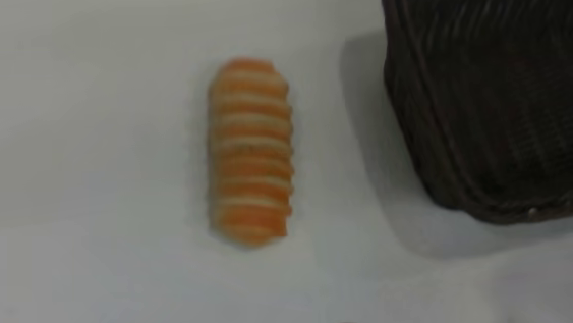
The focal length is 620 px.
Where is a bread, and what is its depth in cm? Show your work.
Pixel: (250, 125)
Edge pixels: (210, 153), (292, 151)
Span in pixels = √((292 - 210)² + (153 - 151)²) = 82 px
Real span ≈ 6.2 cm
Distance = focal length × real span / span in pixels = 620 × 6.2 / 82 = 46.9 cm
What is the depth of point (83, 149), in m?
0.481
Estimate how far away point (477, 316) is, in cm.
46.7
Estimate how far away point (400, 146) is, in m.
0.503
